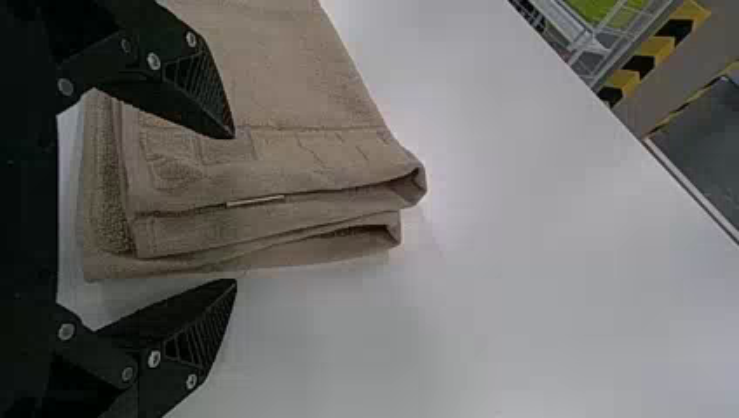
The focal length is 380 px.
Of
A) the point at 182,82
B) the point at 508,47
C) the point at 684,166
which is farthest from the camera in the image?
the point at 684,166

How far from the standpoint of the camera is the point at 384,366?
18.9cm

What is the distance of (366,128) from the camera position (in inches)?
10.45

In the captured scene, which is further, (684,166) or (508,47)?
(684,166)

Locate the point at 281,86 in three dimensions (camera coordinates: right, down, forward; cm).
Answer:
(-6.8, -8.7, 27.2)

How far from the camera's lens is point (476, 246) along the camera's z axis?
10.31 inches

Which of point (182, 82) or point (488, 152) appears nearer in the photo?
point (182, 82)

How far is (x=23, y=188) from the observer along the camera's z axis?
9.0 centimetres

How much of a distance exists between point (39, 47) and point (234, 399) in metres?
0.139

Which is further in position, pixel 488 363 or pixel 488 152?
pixel 488 152

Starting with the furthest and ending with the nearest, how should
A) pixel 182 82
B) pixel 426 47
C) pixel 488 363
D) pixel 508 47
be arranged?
pixel 508 47 > pixel 426 47 > pixel 488 363 > pixel 182 82

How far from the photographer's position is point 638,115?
2.279 m

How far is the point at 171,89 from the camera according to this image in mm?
138

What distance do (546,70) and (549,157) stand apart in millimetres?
200

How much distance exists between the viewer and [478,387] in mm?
200

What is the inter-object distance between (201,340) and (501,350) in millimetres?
160

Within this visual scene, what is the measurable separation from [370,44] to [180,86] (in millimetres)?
276

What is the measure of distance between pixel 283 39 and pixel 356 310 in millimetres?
229

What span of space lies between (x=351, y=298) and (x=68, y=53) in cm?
15.5

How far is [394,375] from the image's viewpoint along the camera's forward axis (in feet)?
0.617

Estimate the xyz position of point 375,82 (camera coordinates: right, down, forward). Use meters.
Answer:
(0.000, -0.112, 0.340)

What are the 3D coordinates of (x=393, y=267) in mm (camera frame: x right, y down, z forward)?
(11, 36, 227)

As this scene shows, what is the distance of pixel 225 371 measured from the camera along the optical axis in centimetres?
16.3
